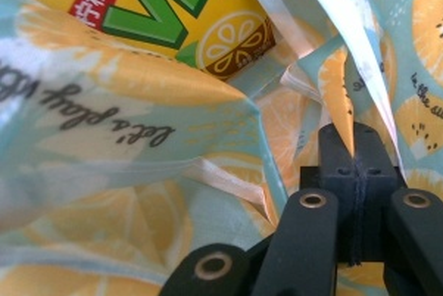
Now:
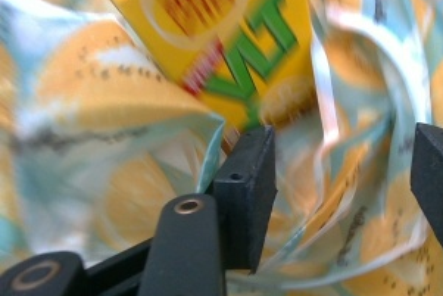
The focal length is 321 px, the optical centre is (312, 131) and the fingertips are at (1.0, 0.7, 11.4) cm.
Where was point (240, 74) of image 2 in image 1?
[154, 3]
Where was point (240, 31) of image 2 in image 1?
out of view
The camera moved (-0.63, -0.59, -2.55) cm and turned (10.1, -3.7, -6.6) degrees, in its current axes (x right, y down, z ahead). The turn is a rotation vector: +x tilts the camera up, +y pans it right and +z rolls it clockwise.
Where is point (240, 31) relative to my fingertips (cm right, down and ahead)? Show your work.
In image 1: out of view, so can't triangulate
Estimated depth ≈ 12.1 cm
Right of the camera = (x − centre x) × depth ÷ focal length = (240 − 312) × 12.1 ÷ 321 = -2.7 cm
Down from the camera = (y − centre y) × depth ÷ focal length = (31 − 131) × 12.1 ÷ 321 = -3.8 cm
Offset = (right, down, depth) − fingertips = (-2.7, -3.8, 12.1) − (1.0, 0.7, 11.4) = (-3.7, -4.5, 0.7) cm
If I closed now, would that point be between the fingertips? no
